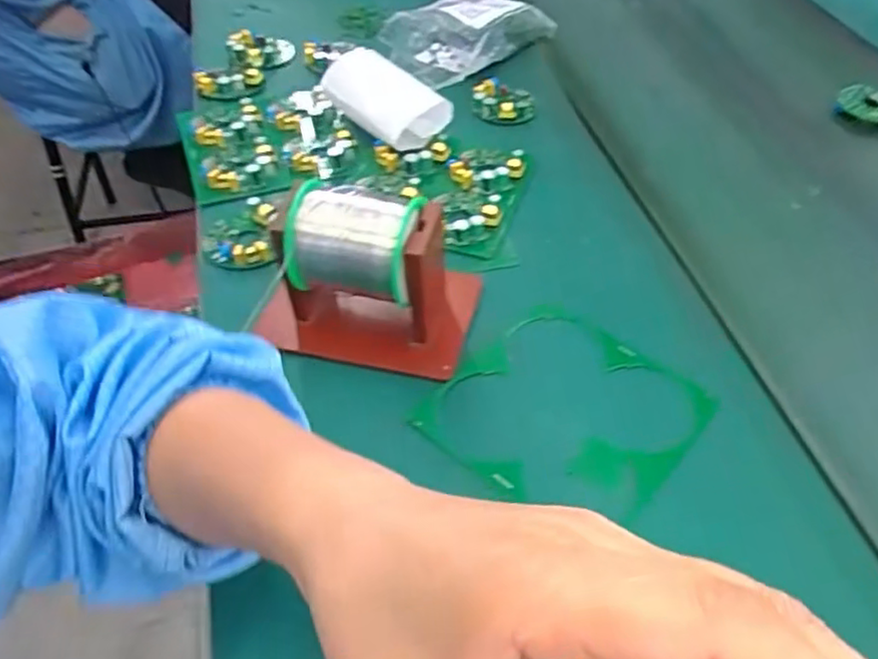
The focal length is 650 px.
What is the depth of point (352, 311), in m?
0.393
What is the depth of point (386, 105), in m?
0.561
